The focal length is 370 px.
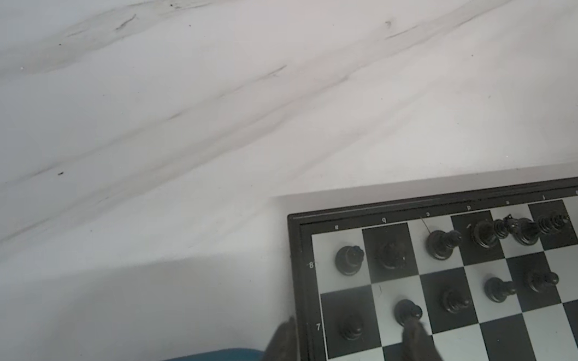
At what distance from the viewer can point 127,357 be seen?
256 mm

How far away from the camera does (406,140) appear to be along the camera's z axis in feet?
1.018

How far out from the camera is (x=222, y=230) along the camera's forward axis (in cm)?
28.0

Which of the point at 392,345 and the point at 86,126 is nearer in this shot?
the point at 392,345

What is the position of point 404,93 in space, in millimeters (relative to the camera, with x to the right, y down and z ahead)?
(108, -76, 325)

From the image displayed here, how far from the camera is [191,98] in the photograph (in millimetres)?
310

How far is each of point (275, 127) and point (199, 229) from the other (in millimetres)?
93

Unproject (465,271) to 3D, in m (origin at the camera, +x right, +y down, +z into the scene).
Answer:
(0.128, 0.062, 0.258)

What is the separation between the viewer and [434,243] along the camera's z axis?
0.256 meters

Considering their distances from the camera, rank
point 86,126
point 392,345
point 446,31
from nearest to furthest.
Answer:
point 392,345 < point 86,126 < point 446,31

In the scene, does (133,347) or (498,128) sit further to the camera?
(498,128)

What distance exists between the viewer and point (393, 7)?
1.166 ft

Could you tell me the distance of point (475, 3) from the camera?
1.203 ft

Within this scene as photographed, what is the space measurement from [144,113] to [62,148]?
0.186 ft

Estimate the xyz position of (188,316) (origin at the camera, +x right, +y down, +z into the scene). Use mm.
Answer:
(-61, 80, 263)

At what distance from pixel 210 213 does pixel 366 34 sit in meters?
0.211

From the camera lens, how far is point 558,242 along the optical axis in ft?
0.881

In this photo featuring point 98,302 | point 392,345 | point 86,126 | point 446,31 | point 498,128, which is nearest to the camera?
point 392,345

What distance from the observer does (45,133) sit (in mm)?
295

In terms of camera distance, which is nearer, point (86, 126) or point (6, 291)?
point (6, 291)

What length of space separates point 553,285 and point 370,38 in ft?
0.826

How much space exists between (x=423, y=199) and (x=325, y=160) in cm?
8.3

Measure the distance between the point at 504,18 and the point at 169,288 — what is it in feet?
1.328
